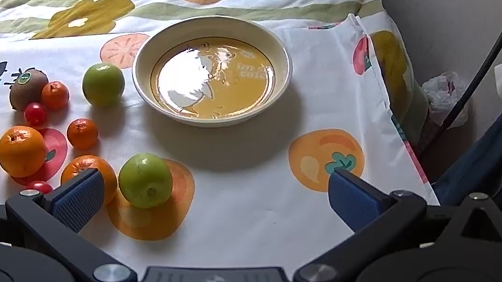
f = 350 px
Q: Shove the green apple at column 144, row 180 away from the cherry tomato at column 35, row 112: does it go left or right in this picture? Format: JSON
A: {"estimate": "right"}
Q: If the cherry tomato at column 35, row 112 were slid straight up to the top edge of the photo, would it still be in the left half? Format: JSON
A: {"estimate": "yes"}
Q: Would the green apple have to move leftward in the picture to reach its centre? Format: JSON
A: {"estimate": "no"}
